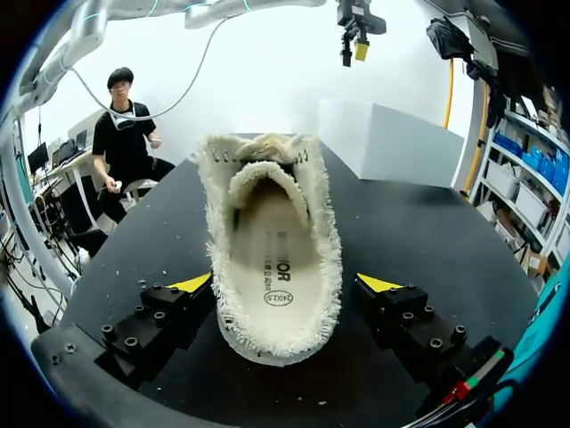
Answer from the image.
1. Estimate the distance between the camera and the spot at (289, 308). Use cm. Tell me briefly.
Looks like 8.8 centimetres.
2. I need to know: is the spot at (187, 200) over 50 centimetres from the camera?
no
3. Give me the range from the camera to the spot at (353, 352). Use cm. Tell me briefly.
It's roughly 9.4 centimetres from the lens.
